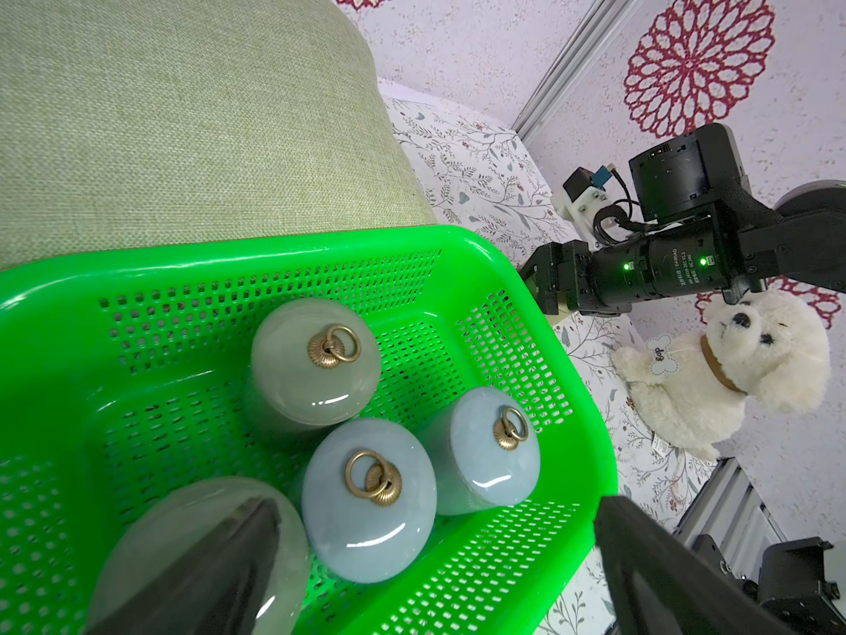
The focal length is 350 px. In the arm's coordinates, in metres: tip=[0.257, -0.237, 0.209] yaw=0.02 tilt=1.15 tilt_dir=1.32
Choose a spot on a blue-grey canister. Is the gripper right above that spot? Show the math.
Blue-grey canister: pixel (369, 533)
Spot straight below the gripper: (331, 543)
Error right in the picture ≈ 0.017 m
Error up in the picture ≈ 0.005 m
Picture right, in the arm's axes = (cos(yaw), sin(yaw)) = (cos(0.02), sin(0.02)) = (1.000, 0.020)
Picture up, in the arm's axes = (-sin(yaw), cos(yaw)) = (-0.020, 1.000)
Move = error right * picture right + error up * picture up = 0.017 * (1.000, 0.020) + 0.005 * (-0.020, 1.000) = (0.017, 0.005) m
Target = tip + move = (0.257, -0.237) + (0.017, 0.005) = (0.274, -0.232) m
Distance to move = sqrt(0.017^2 + 0.005^2) = 0.018 m
Lined up (within 0.02 m)? 0.018 < 0.02, so yes
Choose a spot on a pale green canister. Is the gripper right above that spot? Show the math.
Pale green canister: pixel (145, 527)
Spot straight below the gripper: (331, 543)
Error right in the picture ≈ -0.076 m
Error up in the picture ≈ 0.004 m
Picture right, in the arm's axes = (cos(yaw), sin(yaw)) = (cos(0.02), sin(0.02)) = (1.000, 0.020)
Picture up, in the arm's axes = (-sin(yaw), cos(yaw)) = (-0.020, 1.000)
Move = error right * picture right + error up * picture up = -0.076 * (1.000, 0.020) + 0.004 * (-0.020, 1.000) = (-0.076, 0.002) m
Target = tip + move = (0.257, -0.237) + (-0.076, 0.002) = (0.181, -0.235) m
Distance to move = sqrt((-0.076)^2 + 0.002^2) = 0.076 m
Lined up (within 0.02 m)? 0.076 >= 0.02, so no
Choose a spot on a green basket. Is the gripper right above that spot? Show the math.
Green basket: pixel (293, 245)
Spot straight below the gripper: (331, 543)
Error right in the picture ≈ -0.056 m
Error up in the picture ≈ 0.157 m
Picture right, in the arm's axes = (cos(yaw), sin(yaw)) = (cos(0.02), sin(0.02)) = (1.000, 0.020)
Picture up, in the arm's axes = (-sin(yaw), cos(yaw)) = (-0.020, 1.000)
Move = error right * picture right + error up * picture up = -0.056 * (1.000, 0.020) + 0.157 * (-0.020, 1.000) = (-0.059, 0.156) m
Target = tip + move = (0.257, -0.237) + (-0.059, 0.156) = (0.198, -0.081) m
Distance to move = sqrt((-0.059)^2 + 0.156^2) = 0.167 m
Lined up (within 0.02 m)? 0.167 >= 0.02, so no
